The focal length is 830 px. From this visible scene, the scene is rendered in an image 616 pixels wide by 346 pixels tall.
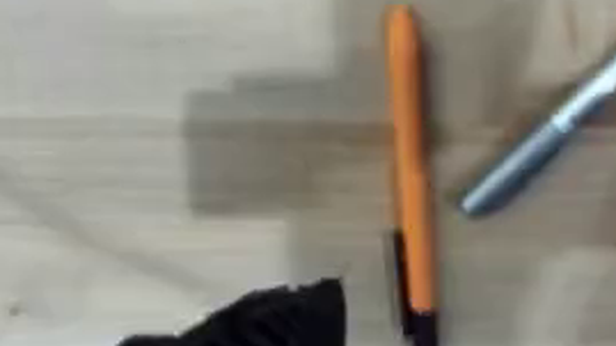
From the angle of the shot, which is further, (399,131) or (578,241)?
(578,241)

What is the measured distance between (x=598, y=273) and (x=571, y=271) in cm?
1.1

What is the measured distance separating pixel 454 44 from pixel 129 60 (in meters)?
0.114

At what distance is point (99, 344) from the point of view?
0.329 m

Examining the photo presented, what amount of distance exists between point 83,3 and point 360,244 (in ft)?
0.428

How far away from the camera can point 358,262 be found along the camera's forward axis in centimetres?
32.1

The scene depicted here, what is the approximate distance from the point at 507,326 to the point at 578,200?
2.31 inches

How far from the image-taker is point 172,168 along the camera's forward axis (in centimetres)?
30.9

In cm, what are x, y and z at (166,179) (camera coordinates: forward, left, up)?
(31.0, 5.2, -0.3)

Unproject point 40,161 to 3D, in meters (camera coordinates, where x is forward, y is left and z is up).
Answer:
(0.307, 0.096, 0.004)

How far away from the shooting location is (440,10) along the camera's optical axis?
0.969 feet

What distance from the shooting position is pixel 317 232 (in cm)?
31.8

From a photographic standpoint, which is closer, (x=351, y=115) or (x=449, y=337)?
(x=351, y=115)

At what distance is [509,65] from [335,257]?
97mm

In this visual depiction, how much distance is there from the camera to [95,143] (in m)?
0.305

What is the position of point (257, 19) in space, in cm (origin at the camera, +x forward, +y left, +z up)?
(29.4, 1.7, 5.2)

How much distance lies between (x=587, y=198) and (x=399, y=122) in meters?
0.082

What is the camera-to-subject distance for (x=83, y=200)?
311 mm

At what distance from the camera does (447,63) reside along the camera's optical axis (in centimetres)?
30.1

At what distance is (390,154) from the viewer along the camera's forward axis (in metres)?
0.309
